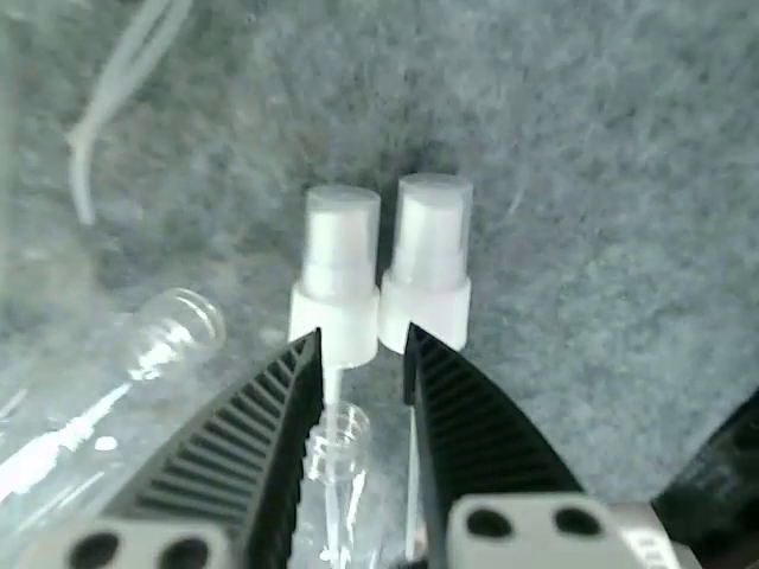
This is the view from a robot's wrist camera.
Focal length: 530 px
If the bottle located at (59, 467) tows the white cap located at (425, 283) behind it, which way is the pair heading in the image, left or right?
Left
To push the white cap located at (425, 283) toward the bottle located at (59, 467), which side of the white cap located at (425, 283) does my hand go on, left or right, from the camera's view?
Right
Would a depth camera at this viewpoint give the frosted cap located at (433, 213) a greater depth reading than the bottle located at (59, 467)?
No
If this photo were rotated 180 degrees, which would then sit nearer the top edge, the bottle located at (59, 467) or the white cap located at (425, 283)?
The bottle
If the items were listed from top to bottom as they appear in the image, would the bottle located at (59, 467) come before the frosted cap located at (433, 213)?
No
